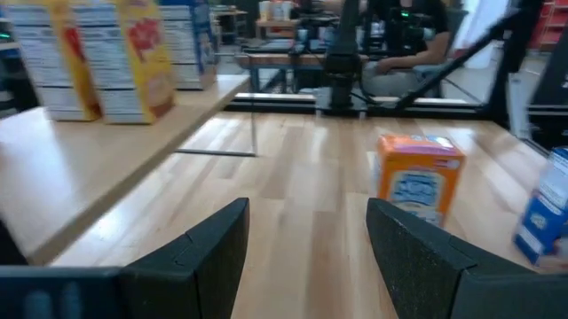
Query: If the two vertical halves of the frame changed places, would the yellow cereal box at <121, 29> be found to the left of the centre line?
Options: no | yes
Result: no
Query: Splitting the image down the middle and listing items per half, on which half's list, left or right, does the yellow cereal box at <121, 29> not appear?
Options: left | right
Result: right
